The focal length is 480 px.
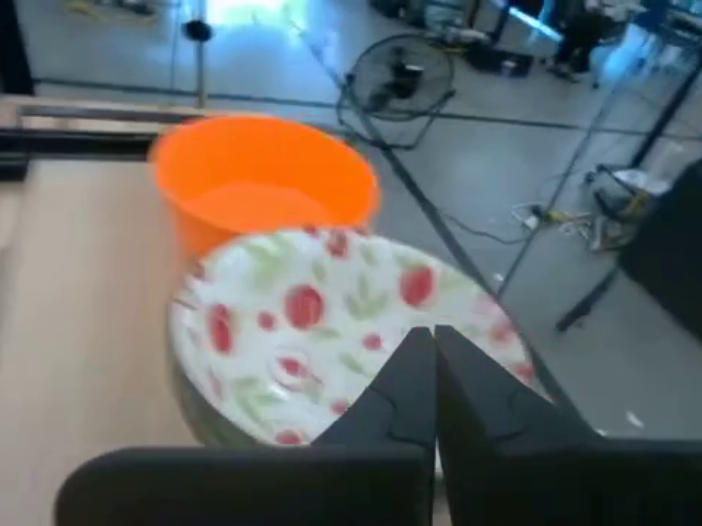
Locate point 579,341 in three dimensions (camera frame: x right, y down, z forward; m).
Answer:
(0.865, 0.295, 1.720)

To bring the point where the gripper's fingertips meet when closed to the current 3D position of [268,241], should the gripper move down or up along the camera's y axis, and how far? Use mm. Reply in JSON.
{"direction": "up", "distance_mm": 28}

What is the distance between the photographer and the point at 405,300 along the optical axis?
0.670 feet

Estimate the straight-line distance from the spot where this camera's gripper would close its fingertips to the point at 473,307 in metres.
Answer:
0.09

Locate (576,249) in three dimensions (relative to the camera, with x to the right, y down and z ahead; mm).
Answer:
(1078, -67, 2178)

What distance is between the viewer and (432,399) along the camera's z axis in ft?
0.23

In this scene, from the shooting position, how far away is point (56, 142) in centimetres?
52.0

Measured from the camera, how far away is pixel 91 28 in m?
2.73

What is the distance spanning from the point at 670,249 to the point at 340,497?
7.607 feet

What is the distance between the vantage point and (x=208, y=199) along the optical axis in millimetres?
284

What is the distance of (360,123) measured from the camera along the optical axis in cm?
258.8

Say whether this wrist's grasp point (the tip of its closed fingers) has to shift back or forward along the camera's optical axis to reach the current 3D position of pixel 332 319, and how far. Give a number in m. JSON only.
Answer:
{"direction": "forward", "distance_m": 0.091}

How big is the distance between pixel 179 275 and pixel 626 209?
242.8 cm

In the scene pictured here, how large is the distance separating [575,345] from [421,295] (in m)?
1.73

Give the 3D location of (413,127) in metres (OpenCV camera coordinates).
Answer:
(0.354, -0.762, 2.663)

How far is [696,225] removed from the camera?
179.9 cm

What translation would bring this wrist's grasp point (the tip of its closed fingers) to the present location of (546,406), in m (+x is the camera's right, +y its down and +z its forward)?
(0.009, 0.001, -0.041)

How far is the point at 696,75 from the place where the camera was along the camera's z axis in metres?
2.40

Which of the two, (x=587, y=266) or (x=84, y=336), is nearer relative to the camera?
(x=84, y=336)

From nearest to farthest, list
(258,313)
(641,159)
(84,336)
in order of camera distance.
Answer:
(258,313) < (84,336) < (641,159)

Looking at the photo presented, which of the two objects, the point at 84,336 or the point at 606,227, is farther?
the point at 606,227

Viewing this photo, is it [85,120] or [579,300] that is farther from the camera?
[579,300]

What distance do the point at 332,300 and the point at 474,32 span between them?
158.20 inches

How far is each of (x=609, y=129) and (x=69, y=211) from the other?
381.1 centimetres

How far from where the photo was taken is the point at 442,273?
0.657 feet

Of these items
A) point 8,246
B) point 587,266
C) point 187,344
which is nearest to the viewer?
point 187,344

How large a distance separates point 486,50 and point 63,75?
278.7cm
